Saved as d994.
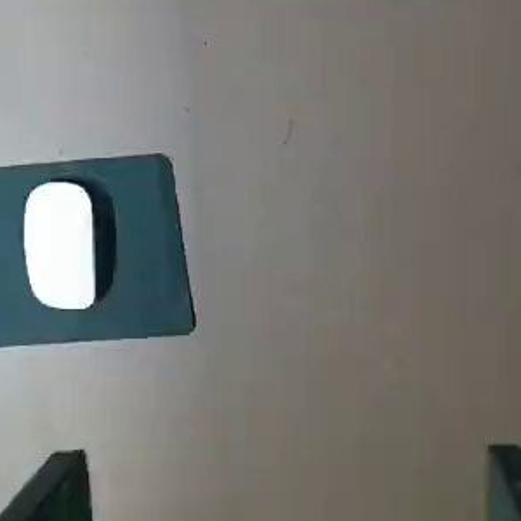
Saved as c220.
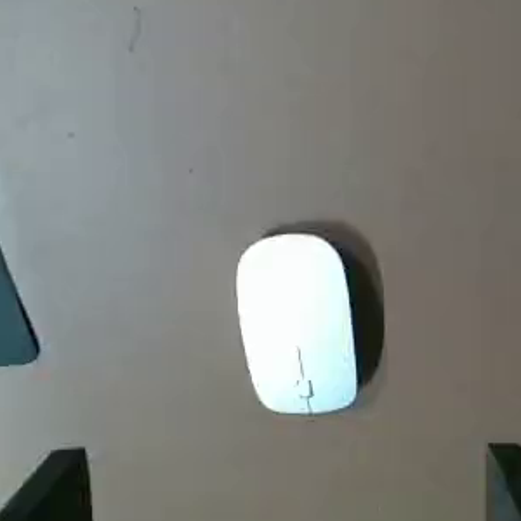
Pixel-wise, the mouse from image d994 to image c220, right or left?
Right

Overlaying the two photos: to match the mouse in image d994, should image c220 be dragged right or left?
Left

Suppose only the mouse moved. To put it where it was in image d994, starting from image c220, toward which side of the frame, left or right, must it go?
Left

